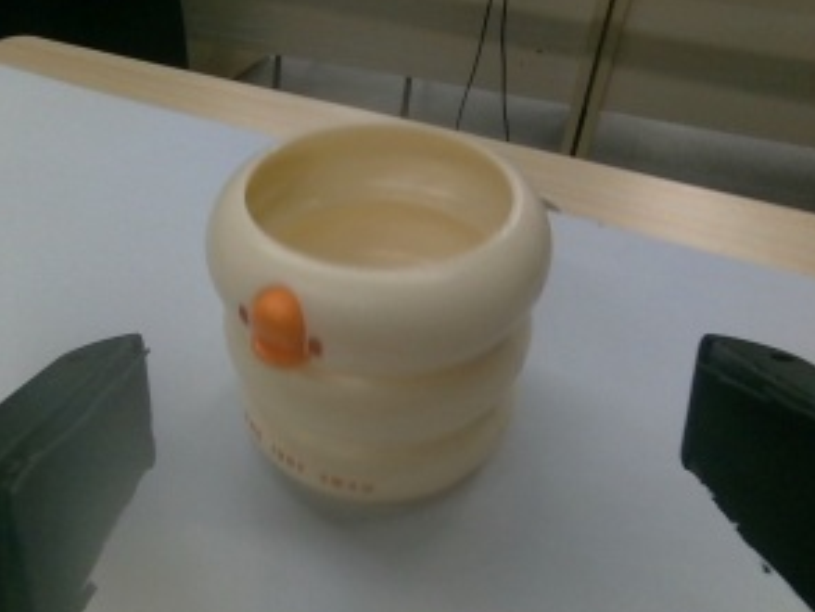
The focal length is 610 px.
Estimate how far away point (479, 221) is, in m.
0.20
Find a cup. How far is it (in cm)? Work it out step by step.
Pixel: (382, 246)
Endpoints: (378, 126), (378, 502)
Size in the image = 502 - 126 = 376 px
Real size ≈ 12.7 cm
Depth = focal length · real size / size in the image = 610 · 12.7 / 376 = 20.6 cm
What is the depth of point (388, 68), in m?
1.53
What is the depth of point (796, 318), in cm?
27.8
